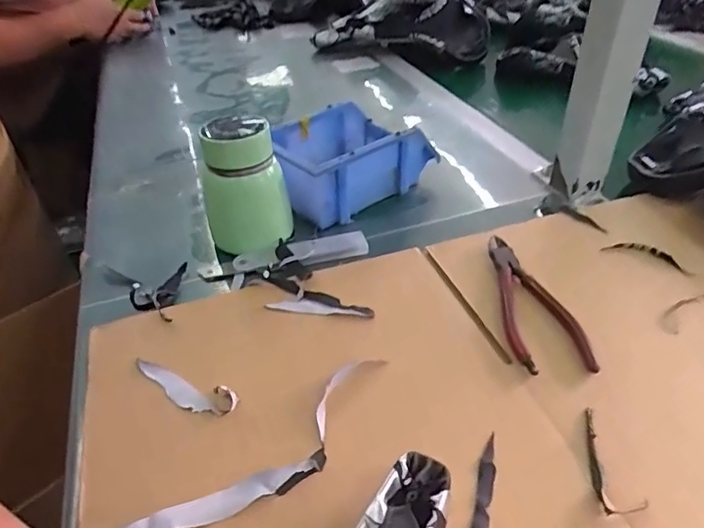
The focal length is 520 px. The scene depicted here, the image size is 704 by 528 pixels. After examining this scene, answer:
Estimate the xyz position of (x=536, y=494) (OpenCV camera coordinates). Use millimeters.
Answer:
(109, 136, 307)

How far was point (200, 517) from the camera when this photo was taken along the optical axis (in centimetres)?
30.0

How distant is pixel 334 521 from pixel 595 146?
431mm

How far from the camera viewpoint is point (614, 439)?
12.96 inches

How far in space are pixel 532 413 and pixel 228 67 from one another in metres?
0.809

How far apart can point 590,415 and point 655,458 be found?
42mm

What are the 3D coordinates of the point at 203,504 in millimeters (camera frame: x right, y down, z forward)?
(-87, 141, 305)

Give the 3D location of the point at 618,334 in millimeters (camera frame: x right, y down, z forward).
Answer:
(203, 54, 398)

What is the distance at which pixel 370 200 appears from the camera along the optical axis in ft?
1.858

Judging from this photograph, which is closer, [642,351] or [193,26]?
[642,351]

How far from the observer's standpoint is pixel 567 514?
29.9 centimetres

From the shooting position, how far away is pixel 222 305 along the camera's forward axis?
437mm

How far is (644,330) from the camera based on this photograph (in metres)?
0.402

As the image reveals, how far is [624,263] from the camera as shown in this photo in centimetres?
46.8

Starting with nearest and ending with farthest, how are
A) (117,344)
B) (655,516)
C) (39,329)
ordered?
(655,516), (117,344), (39,329)

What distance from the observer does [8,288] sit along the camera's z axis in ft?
2.938

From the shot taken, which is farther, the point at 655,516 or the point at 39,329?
the point at 39,329

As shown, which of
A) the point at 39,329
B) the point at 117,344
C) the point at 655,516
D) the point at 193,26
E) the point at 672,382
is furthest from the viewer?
the point at 193,26

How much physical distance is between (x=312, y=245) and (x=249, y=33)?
0.865 metres

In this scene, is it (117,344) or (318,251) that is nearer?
(117,344)

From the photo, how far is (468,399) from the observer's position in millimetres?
362

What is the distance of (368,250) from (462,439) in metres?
0.226

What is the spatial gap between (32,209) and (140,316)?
1.875ft
